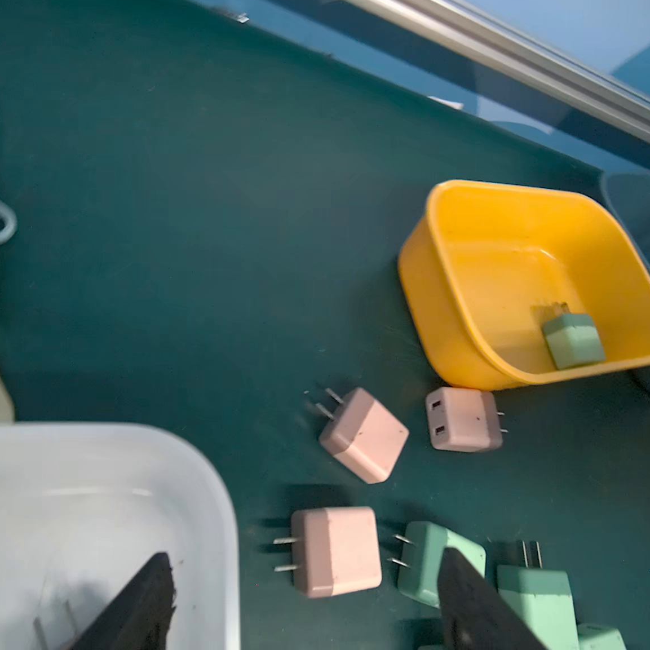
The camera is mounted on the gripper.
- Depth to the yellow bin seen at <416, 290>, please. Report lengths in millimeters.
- 292 millimeters
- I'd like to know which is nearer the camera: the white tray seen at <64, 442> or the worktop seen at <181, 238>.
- The white tray
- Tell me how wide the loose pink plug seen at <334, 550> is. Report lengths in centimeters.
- 4.8 centimeters
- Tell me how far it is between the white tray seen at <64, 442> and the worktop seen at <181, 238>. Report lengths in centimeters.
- 15.4 centimeters
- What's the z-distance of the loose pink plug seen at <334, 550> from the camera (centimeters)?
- 20.2 centimeters
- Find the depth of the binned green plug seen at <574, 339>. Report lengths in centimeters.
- 32.9 centimeters
